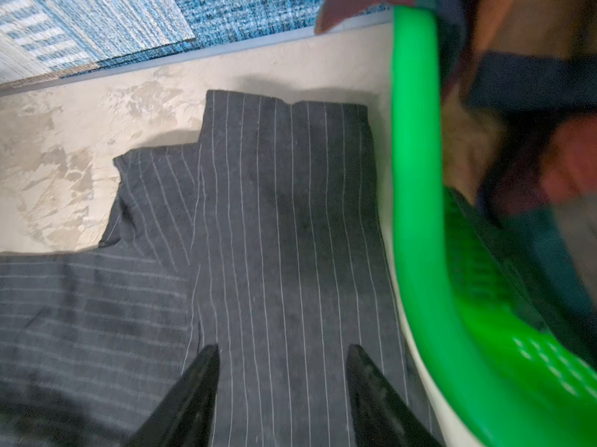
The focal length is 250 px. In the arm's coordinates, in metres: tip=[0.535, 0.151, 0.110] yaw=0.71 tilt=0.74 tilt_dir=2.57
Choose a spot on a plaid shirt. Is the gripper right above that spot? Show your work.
Plaid shirt: pixel (569, 155)
Spot straight below the gripper: (312, 327)
Offset right in the image: about 0.103 m
Offset up in the image: about 0.066 m
Image right, in the arm's axes = (cos(yaw), sin(yaw)) = (cos(0.71), sin(0.71)) = (0.758, 0.652)
Image up, in the arm's axes = (-sin(yaw), cos(yaw)) = (-0.652, 0.758)
Move = offset right * image right + offset up * image up = 0.103 * (0.758, 0.652) + 0.066 * (-0.652, 0.758) = (0.035, 0.117) m
New position = tip + move = (0.535, 0.151) + (0.035, 0.117) = (0.570, 0.268) m
Distance to move = sqrt(0.035^2 + 0.117^2) = 0.122 m
Lined up (within 0.02 m)? 0.122 >= 0.02, so no
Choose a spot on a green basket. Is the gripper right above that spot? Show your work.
Green basket: pixel (413, 193)
Spot straight below the gripper: (312, 327)
Offset right in the image: about 0.049 m
Offset up in the image: about 0.054 m
Image right, in the arm's axes = (cos(yaw), sin(yaw)) = (cos(0.71), sin(0.71)) = (0.758, 0.652)
Image up, in the arm's axes = (-sin(yaw), cos(yaw)) = (-0.652, 0.758)
Move = offset right * image right + offset up * image up = 0.049 * (0.758, 0.652) + 0.054 * (-0.652, 0.758) = (0.002, 0.073) m
New position = tip + move = (0.535, 0.151) + (0.002, 0.073) = (0.537, 0.224) m
Distance to move = sqrt(0.002^2 + 0.073^2) = 0.073 m
Lined up (within 0.02 m)? 0.073 >= 0.02, so no
